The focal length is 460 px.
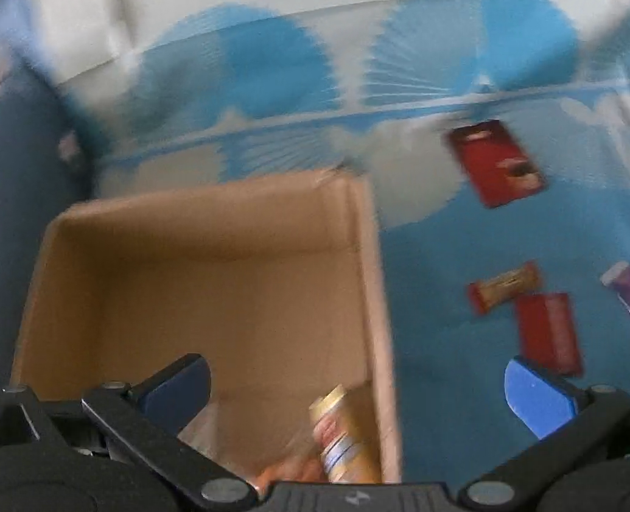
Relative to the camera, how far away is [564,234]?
16.04 inches

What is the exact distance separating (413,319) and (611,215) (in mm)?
245

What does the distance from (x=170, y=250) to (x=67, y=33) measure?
30.2cm

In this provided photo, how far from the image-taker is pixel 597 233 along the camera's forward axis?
399mm

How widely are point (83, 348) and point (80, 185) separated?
9.53 inches

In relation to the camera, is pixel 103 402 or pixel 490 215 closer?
pixel 103 402

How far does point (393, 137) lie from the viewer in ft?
1.67

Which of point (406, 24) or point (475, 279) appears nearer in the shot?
point (475, 279)

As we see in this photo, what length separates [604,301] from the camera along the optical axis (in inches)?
14.29

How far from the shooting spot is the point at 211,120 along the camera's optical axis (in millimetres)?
537

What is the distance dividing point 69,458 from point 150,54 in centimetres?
51.2

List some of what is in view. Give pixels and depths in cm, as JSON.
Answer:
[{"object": "gold snack bar", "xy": [339, 436], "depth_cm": 30.8}, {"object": "red pouch", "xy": [497, 162], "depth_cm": 46.4}, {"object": "red packet", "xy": [546, 333], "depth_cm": 36.1}, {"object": "cardboard box", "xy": [372, 268], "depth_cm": 29.0}, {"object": "small orange bar", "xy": [502, 286], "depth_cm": 38.9}]

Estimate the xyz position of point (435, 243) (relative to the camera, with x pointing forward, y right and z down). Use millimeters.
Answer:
(434, 118, -12)

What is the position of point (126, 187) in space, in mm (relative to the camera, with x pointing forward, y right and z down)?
(547, -245, -87)

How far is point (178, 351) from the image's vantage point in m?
0.39

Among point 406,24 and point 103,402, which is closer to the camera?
point 103,402

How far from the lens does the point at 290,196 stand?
14.05 inches

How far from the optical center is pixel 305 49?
481 mm
